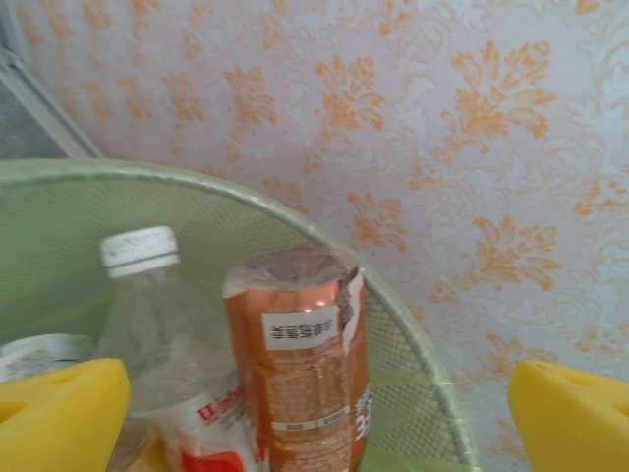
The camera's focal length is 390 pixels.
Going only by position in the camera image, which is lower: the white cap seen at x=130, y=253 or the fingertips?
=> The fingertips
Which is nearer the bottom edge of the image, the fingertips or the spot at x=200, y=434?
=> The spot at x=200, y=434
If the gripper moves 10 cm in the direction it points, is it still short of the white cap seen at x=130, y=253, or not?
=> No
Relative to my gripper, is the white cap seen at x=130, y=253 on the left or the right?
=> Left!
